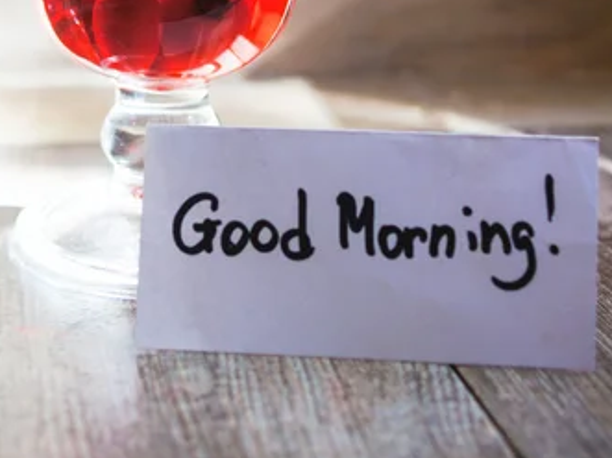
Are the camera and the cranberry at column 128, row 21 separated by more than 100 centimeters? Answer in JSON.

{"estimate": false}

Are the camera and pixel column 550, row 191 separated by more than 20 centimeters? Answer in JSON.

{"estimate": true}

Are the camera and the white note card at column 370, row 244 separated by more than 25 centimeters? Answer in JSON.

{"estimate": true}

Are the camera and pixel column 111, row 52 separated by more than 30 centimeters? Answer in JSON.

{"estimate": true}

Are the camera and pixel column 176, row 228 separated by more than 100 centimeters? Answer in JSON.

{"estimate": false}

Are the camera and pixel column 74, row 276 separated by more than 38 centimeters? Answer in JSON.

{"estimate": true}

